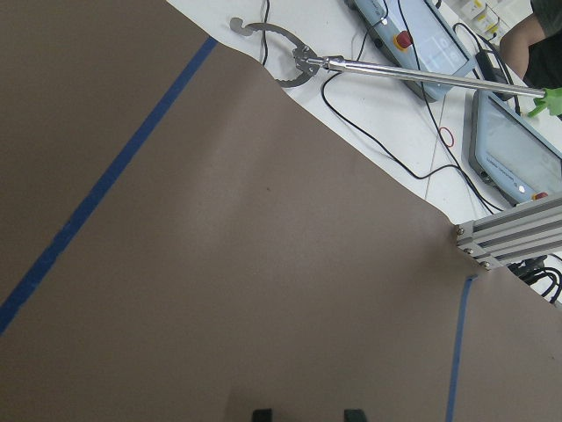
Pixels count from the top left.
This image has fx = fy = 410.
Input: Tell me by how much the surface at (518, 160) is farther from the camera than the surface at (211, 299). (Unit: inches) A rough figure will do. Tell me briefly.
Output: Something like 20 inches.
Input: Along the camera's optical axis, how much farther is the surface at (463, 105) than the surface at (57, 108) in inches? A rough figure will do. Tell me briefly.
Output: Looks like 21 inches.
Input: How far is the surface at (176, 153) from where the picture was taken in inches? A rough figure will do. Tell me briefly.
Output: Estimated at 14 inches.
Input: Taking depth into account, what's the distance between the surface at (57, 108) and the surface at (463, 105) in inches? A rough figure will do. Tell me briefly.
Output: Around 31 inches, point to point.
Input: How far is the surface at (113, 111) from where the picture was taken in inches? A rough figure will do. Tell me briefly.
Output: Estimated at 13 inches.
Input: distance the surface at (518, 160) and the surface at (176, 153)
(Unit: inches) A rough figure will do. Tell me briefly.
Output: 30 inches
